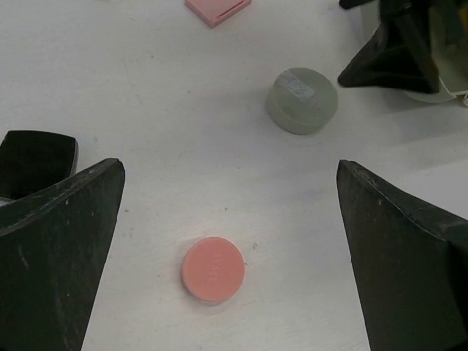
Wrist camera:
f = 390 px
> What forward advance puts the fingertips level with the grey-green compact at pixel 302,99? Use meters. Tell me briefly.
Something like 0.214 m.
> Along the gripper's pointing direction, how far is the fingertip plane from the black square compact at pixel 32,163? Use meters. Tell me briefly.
Around 0.113 m to go.
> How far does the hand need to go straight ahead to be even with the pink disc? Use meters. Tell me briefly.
0.037 m.
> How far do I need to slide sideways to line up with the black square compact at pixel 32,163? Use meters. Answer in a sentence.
It's 0.186 m left.
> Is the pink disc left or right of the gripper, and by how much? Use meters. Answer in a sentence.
It comes to 0.020 m left.
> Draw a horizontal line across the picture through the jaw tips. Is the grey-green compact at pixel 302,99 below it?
No.
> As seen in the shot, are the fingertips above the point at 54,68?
No.
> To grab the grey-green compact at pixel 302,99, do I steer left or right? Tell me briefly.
Easy: right.
